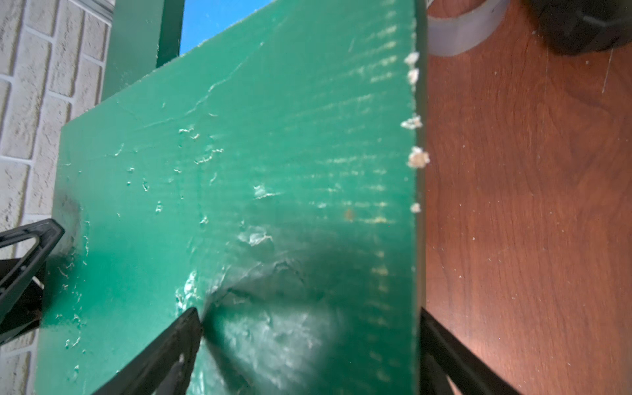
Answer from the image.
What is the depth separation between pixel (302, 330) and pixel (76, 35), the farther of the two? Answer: 0.491 m behind.
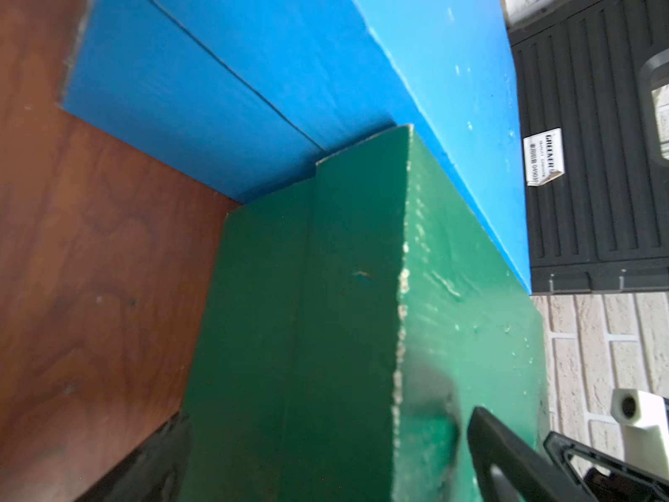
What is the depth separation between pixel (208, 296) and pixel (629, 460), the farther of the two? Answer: 0.089 m behind.
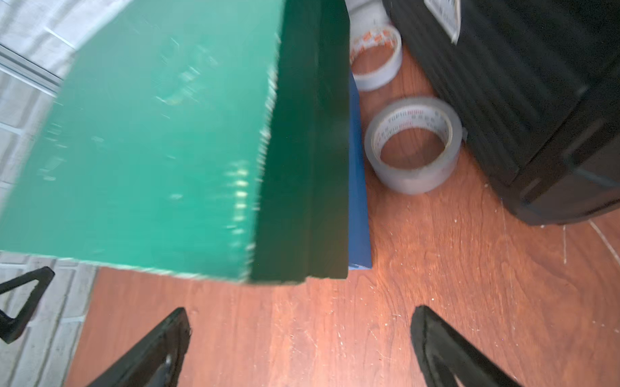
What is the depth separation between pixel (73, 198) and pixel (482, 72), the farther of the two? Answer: 0.028 m behind.
